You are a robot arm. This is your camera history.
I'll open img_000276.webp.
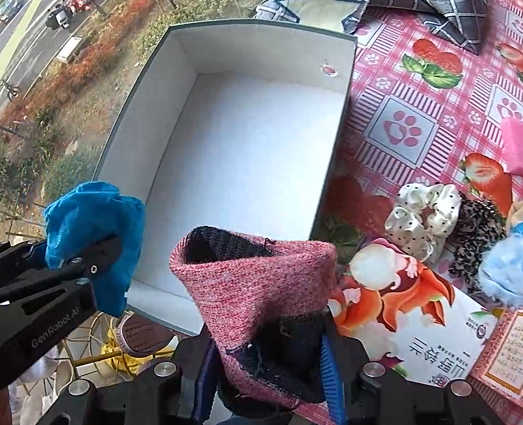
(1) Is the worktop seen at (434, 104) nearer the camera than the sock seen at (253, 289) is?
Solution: No.
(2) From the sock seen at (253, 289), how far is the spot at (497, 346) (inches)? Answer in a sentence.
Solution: That's roughly 9.6 inches.
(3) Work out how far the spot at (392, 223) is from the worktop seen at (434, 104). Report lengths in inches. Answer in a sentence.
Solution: I get 6.8 inches.
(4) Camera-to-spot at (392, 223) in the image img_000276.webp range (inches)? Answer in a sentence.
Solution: I'd estimate 10.2 inches.
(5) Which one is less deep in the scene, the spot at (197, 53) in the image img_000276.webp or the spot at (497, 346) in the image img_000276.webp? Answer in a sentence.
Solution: The spot at (497, 346) in the image img_000276.webp is closest.
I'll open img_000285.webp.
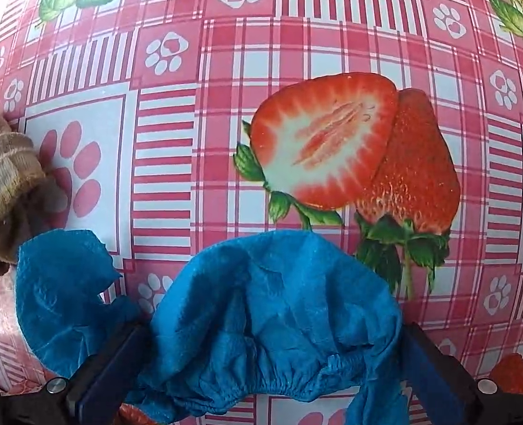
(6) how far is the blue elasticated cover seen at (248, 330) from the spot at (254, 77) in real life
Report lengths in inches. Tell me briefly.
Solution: Best guess: 3.1 inches.
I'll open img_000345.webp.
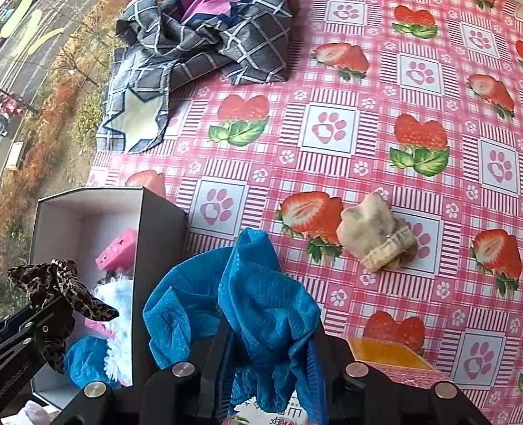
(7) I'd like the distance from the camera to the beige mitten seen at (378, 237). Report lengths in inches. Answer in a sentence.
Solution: The camera is 11.1 inches from the beige mitten seen at (378, 237).
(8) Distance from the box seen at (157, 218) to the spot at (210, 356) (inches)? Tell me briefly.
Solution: Best guess: 10.1 inches.
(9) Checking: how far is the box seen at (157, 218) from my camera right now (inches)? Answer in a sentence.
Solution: It's about 12.3 inches away.
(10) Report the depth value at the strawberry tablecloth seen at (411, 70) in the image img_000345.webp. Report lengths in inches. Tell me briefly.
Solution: 14.1 inches or so.
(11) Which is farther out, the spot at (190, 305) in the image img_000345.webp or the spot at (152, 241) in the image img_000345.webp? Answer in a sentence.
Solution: The spot at (152, 241) in the image img_000345.webp sits farther back.
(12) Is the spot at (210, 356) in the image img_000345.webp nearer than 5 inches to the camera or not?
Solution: Yes.
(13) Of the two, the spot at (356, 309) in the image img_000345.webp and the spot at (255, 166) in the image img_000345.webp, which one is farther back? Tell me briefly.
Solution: The spot at (255, 166) in the image img_000345.webp, by depth.
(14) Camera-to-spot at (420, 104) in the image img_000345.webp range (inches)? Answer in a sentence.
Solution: It's roughly 13.5 inches from the lens.
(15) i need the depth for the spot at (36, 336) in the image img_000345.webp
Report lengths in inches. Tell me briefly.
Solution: Approximately 5.5 inches.
